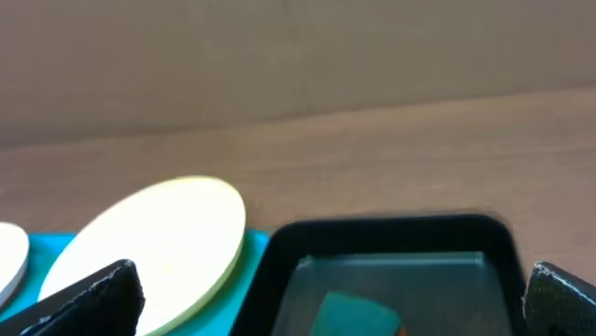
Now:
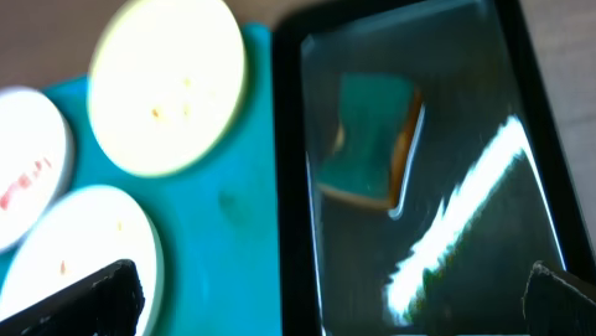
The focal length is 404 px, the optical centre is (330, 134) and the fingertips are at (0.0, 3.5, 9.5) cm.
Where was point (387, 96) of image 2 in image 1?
[369, 323]
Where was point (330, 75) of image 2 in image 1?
[316, 291]
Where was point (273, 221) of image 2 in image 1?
out of view
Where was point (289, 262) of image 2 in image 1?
out of view
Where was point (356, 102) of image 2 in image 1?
[333, 325]
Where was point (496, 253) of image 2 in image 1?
out of view
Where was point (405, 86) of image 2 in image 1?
[391, 318]
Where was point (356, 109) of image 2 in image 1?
[330, 335]
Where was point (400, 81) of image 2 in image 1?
[387, 312]
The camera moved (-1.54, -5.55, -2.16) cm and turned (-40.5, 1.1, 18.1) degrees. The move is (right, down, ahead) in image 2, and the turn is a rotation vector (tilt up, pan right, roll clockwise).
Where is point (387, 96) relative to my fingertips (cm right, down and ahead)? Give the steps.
Match in image 1: (369, 323)
Lens distortion: small
With the camera's turn undone = (369, 323) rotated by (40.5, -1.1, -18.1) degrees = (368, 8)
Parallax in y = 8 - 96 = -88 px
Pixels from centre = 8 - 134 = -126 px
Depth = (focal length * move down - pixels from centre * move ahead) / parallax = (404 * (-5.55) - (-126) * (-2.16)) / (-88) = (-2242.2 - 272.16) / (-88) = -2514.36 / (-88) = 28.6 cm
Right of the camera = (x - centre x) * depth / focal length = (387 - 330) * 28.6 / 404 = 4.0 cm
Down from the camera = (y - centre y) * depth / focal length = (96 - 134) * 28.6 / 404 = -2.7 cm
From the fingertips = (right, down, depth) - fingertips = (4.0, -2.7, 28.6) - (0.0, 3.5, 9.5) = (4.0, -6.2, 19.1) cm
Between the fingers? no
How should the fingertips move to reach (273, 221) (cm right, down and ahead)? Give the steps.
Match in image 1: out of view, so can't triangulate
Depth by eye ≈ 32.6 cm
Right of the camera = (x - centre x) * depth / focal length = (273 - 330) * 32.6 / 404 = -4.6 cm
Down from the camera = (y - centre y) * depth / focal length = (221 - 134) * 32.6 / 404 = 7.0 cm
From the fingertips = (right, down, depth) - fingertips = (-4.6, 7.0, 32.6) - (0.0, 3.5, 9.5) = (-4.6, 3.5, 23.1) cm
Between the fingers? no
